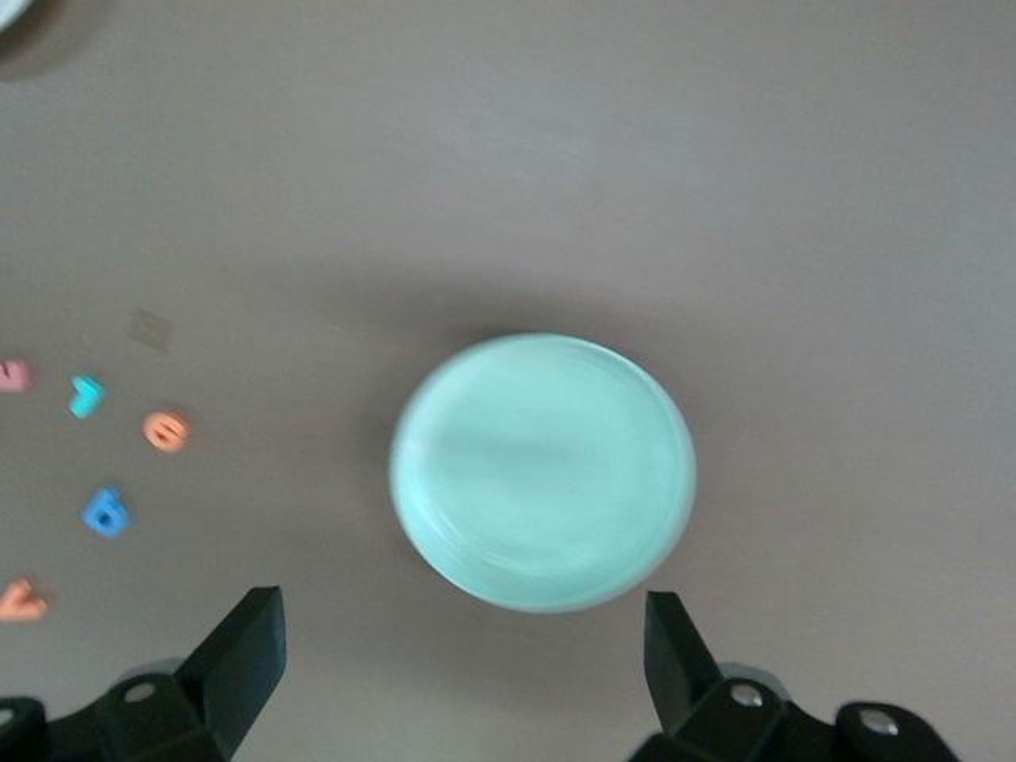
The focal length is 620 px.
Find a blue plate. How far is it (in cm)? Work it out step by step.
Location: (545, 456)
Edges: (391, 473), (694, 473)
Size in the image = 694 - 391 = 303 px
True size: about 20.2 cm
Depth = focal length * true size / size in the image = 620 * 20.2 / 303 = 41.3 cm
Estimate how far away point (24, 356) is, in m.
0.42
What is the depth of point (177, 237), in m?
0.40
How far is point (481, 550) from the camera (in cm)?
44.0
